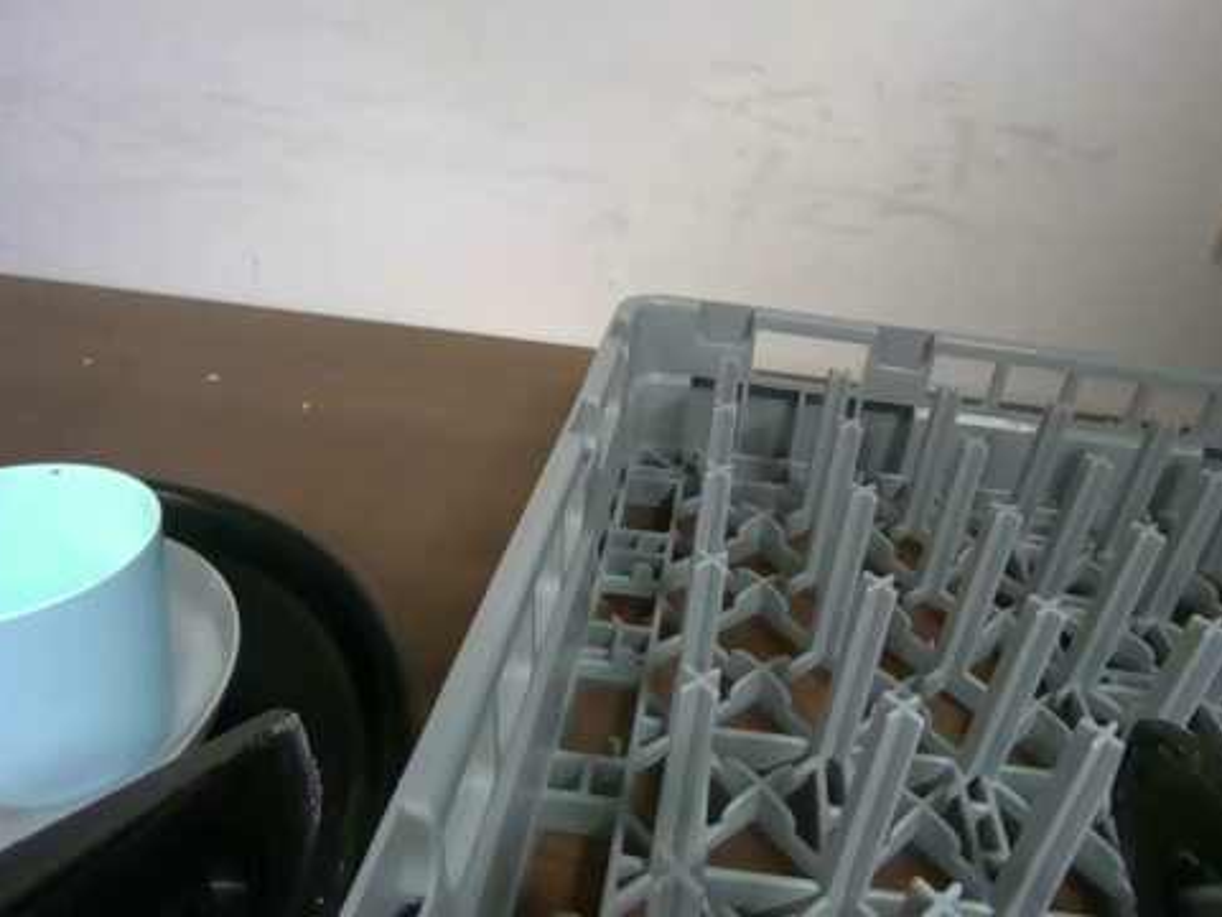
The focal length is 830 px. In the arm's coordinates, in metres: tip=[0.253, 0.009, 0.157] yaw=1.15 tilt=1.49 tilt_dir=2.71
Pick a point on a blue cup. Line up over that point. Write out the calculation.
Blue cup: pixel (34, 666)
Spot straight below the gripper: below the image
Offset right in the image ≈ -0.164 m
Offset up in the image ≈ 0.090 m
Image right, in the arm's axes = (cos(yaw), sin(yaw)) = (cos(1.15), sin(1.15)) = (0.408, 0.913)
Image up, in the arm's axes = (-sin(yaw), cos(yaw)) = (-0.913, 0.408)
Move = offset right × image right + offset up × image up = -0.164 × (0.408, 0.913) + 0.090 × (-0.913, 0.408) = (-0.149, -0.113) m
Target = tip + move = (0.253, 0.009) + (-0.149, -0.113) = (0.104, -0.104) m
Distance to move = √((-0.149)² + (-0.113)²) = 0.187 m
Lined up already (within 0.02 m)? 0.187 ≥ 0.02, so no
